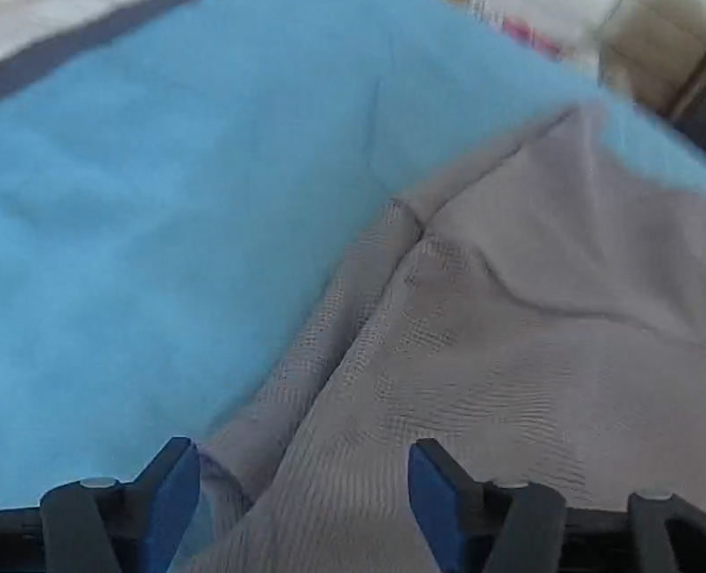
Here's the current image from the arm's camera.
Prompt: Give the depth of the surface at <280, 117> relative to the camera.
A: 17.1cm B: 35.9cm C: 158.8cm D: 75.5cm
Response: B

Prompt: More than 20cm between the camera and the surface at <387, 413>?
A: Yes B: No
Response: A

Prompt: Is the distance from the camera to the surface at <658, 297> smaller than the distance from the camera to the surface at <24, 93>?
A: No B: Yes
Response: A

